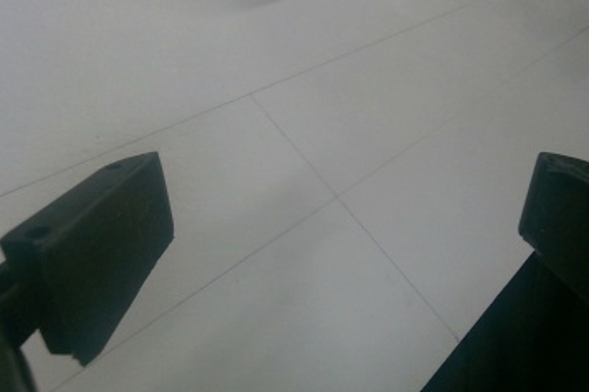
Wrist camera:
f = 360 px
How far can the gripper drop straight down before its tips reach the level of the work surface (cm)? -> 10.0 cm
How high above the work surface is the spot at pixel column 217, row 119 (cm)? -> 0.0 cm
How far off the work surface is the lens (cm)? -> 18.8 cm
